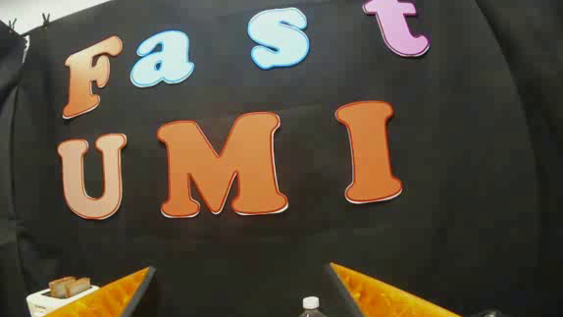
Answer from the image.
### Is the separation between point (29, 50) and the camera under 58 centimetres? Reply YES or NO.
NO

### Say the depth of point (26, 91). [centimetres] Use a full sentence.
The distance from the camera to point (26, 91) is 90.8 centimetres.

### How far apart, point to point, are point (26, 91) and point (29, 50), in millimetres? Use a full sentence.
The real-world distance between point (26, 91) and point (29, 50) is approximately 240 millimetres.

